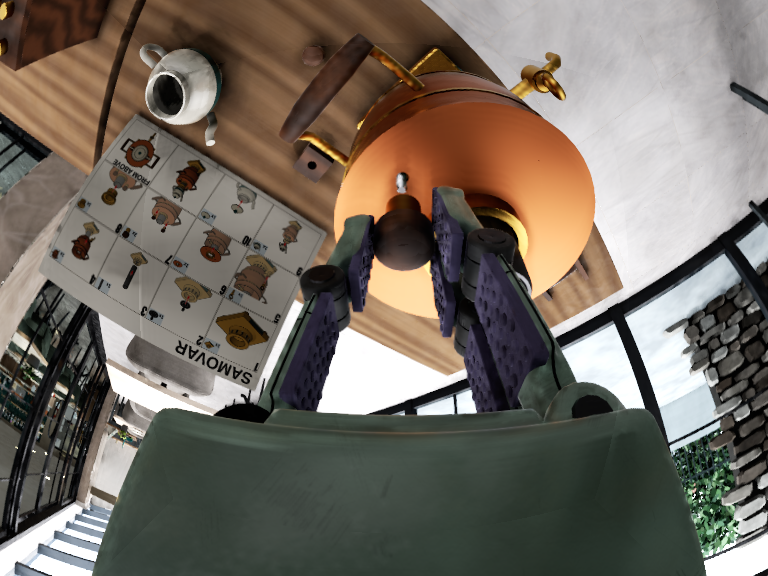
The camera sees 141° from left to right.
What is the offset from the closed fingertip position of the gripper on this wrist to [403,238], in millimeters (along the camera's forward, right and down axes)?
(-2, 0, -5)

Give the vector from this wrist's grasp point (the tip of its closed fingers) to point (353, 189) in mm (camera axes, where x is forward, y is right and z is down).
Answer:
(53, -27, -44)

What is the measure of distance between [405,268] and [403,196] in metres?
0.04

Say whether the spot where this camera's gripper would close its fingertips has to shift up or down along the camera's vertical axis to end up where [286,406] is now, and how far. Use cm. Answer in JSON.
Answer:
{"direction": "down", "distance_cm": 4.2}

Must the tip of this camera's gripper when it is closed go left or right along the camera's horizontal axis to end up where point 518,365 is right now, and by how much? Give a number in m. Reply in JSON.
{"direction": "right", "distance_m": 0.019}

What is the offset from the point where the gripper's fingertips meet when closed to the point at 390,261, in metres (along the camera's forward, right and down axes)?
(0.007, -0.005, 0.004)

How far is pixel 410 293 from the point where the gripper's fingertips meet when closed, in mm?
125

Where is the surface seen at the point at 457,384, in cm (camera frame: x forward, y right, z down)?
(265.9, 66.1, 86.7)

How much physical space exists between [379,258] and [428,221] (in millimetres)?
27

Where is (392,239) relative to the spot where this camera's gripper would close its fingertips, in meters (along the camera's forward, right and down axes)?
(-0.001, -0.005, -0.004)

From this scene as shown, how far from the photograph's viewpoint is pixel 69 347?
5.685 ft

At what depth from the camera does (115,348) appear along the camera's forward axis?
9.130 ft

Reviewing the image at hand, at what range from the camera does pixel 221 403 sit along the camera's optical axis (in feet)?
11.97

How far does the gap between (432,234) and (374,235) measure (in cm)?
2.5

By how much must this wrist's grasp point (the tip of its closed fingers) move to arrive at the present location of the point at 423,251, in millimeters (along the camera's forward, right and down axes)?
(3, 9, 0)

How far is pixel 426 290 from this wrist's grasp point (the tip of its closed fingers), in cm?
12.3

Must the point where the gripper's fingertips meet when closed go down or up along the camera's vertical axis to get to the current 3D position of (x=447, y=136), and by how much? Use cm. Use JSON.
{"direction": "up", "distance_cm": 6.7}

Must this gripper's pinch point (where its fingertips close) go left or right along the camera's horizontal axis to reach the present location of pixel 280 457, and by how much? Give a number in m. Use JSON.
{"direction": "left", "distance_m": 0.021}

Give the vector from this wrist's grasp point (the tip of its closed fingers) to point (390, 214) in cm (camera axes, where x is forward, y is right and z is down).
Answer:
(0.2, -0.5, -1.6)

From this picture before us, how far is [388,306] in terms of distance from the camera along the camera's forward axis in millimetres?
704
